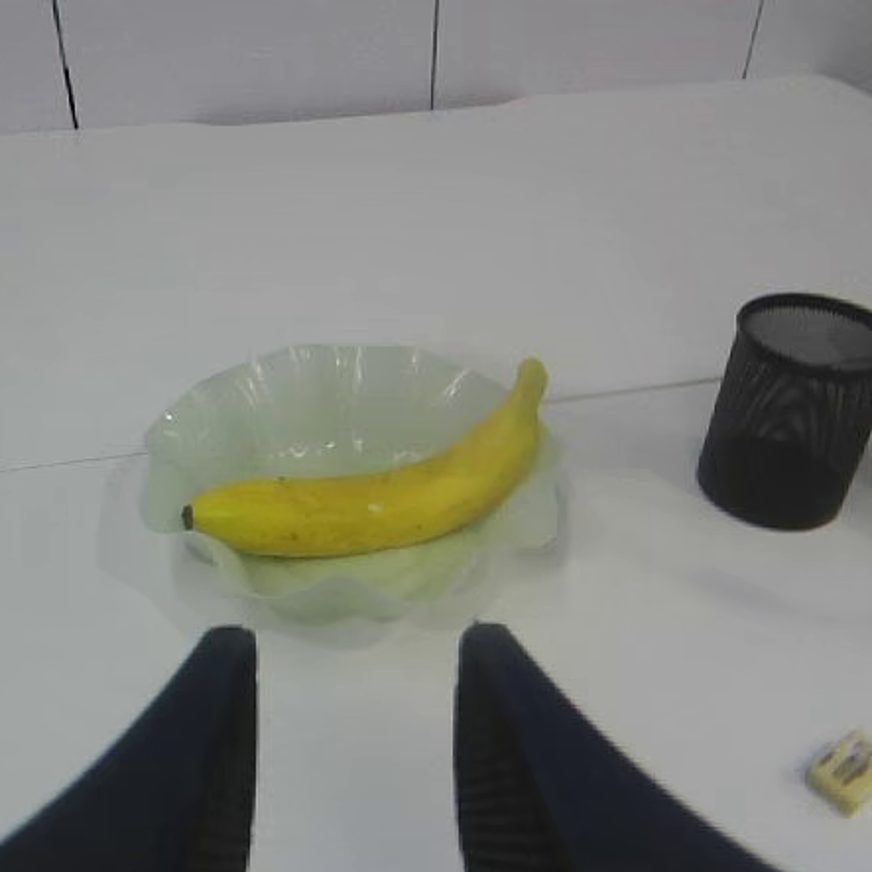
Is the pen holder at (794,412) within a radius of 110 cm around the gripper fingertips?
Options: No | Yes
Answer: Yes
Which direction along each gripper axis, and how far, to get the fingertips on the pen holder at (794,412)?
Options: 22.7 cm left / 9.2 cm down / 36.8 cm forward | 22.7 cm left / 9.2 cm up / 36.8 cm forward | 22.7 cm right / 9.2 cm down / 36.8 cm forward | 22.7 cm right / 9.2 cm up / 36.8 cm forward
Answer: 22.7 cm right / 9.2 cm down / 36.8 cm forward
